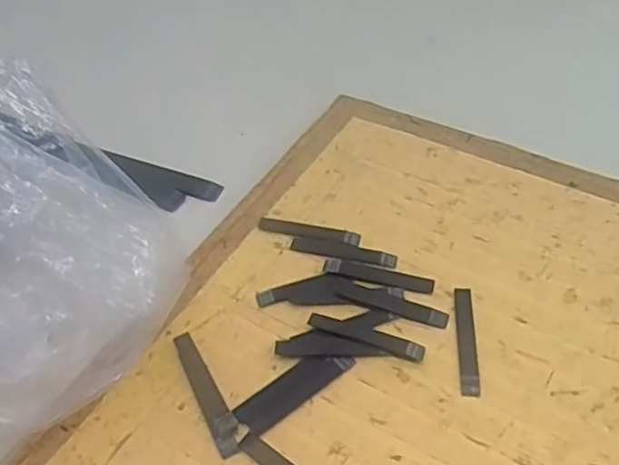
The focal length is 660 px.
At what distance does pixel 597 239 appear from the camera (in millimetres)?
377

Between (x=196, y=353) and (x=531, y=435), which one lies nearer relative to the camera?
(x=531, y=435)

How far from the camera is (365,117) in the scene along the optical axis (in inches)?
18.27

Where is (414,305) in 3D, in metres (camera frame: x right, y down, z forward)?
(0.055, 0.039, 0.350)

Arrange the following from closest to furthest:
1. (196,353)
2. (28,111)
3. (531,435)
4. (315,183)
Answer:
(531,435)
(196,353)
(28,111)
(315,183)

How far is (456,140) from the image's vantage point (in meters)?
0.443

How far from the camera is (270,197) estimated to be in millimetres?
412

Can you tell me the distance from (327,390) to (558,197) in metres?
0.190

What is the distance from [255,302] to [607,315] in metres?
0.184

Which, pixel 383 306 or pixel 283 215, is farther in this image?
pixel 283 215

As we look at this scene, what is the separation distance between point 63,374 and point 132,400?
0.035m

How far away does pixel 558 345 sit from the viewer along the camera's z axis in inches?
13.07

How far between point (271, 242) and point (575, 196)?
0.186 metres

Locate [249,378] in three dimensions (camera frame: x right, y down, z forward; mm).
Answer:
(-30, 72, 326)

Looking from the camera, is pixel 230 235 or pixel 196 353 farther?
pixel 230 235

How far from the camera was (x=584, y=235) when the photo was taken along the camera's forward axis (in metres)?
0.379

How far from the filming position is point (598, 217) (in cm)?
38.8

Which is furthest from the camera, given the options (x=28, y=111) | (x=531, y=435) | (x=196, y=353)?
(x=28, y=111)

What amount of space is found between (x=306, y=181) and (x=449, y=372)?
159 mm

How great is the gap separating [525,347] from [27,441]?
0.243 metres

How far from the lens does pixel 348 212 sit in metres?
0.400

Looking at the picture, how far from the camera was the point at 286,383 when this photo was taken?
324 mm

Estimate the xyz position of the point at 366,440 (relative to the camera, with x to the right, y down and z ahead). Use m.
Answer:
(0.026, 0.095, 0.303)
